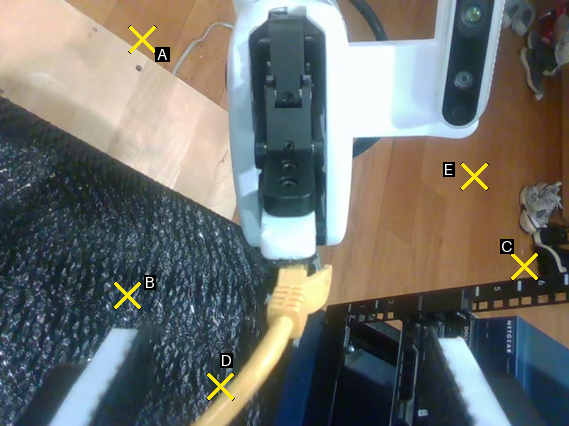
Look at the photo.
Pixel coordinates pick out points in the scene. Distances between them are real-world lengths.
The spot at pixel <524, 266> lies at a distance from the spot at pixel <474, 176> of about 0.52 m.
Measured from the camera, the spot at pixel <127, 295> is 0.49 m away.
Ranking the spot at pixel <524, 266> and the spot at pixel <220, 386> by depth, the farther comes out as the spot at pixel <524, 266>.
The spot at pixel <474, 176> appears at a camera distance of 2.41 m.
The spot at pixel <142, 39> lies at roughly 1.52 m from the camera.
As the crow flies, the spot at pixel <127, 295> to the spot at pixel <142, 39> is 1.20 m.
